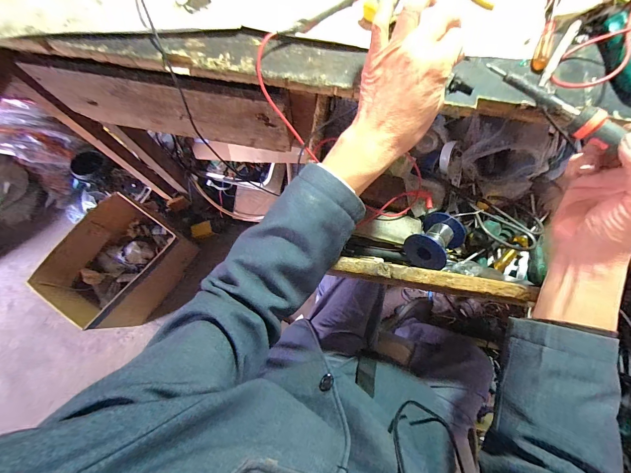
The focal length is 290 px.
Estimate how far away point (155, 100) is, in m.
0.473
